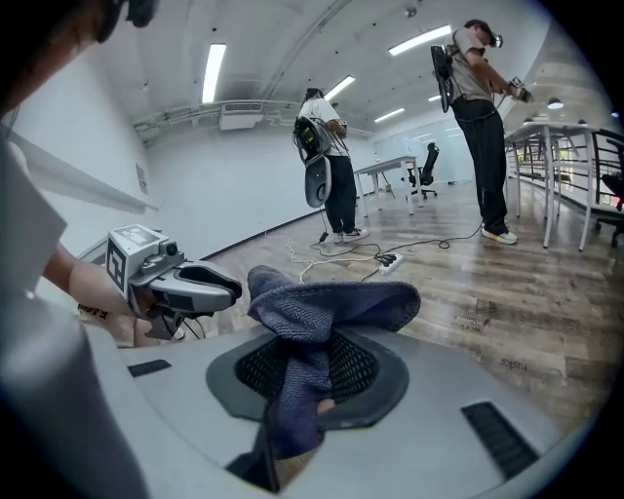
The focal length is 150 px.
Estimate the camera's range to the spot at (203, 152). The depth is 234.7 centimetres.
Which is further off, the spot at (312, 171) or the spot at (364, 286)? The spot at (312, 171) is more distant.
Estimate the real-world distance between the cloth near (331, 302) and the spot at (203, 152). 378.3 centimetres
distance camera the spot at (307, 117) Somewhere near 97.0 centimetres.
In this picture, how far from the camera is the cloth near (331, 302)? Around 8.4 centimetres.
